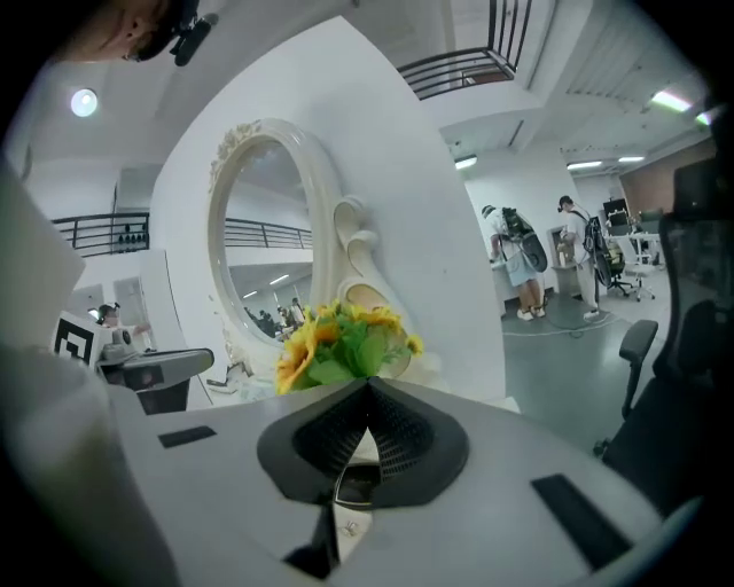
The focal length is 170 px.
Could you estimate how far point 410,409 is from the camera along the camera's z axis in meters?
0.068

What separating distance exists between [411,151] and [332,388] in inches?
13.78

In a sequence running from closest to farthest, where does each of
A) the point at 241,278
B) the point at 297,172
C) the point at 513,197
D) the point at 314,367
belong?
the point at 314,367
the point at 297,172
the point at 241,278
the point at 513,197

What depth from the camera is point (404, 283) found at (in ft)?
0.950

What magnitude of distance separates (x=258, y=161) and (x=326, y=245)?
0.382 meters

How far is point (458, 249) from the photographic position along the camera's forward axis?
25.5cm

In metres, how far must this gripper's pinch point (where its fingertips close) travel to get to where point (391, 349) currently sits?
0.119

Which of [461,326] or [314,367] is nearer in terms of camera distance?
[314,367]

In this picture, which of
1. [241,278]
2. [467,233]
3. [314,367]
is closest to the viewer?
[314,367]

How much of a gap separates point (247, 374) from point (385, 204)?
626 mm

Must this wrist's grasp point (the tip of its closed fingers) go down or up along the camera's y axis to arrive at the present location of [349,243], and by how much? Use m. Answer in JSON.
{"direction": "up", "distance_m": 0.131}

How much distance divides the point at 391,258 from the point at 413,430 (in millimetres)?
257

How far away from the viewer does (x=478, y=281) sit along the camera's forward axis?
252 millimetres

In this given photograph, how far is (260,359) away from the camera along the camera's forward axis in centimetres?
42.3

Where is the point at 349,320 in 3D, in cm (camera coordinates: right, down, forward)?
(-2.3, 3.3, 20.9)

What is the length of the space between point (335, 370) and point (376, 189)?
289 millimetres

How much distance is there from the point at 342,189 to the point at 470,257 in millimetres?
255

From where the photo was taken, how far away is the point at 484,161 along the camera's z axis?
2.086 meters

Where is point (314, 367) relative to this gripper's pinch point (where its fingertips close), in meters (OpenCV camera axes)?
(-0.052, 0.029, 0.072)

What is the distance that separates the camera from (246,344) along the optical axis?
1.453 ft

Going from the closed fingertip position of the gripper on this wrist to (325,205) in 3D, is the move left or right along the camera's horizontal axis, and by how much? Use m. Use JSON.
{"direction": "left", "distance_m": 0.064}

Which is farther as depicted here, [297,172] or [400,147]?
[297,172]

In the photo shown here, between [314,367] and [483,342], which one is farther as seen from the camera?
[483,342]

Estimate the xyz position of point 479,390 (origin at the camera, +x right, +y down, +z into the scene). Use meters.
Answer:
(0.209, 0.182, 0.267)

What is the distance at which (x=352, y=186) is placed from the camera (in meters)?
0.288

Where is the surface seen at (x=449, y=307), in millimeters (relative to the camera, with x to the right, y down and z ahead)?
(134, 24, 271)

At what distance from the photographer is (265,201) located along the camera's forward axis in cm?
39.0
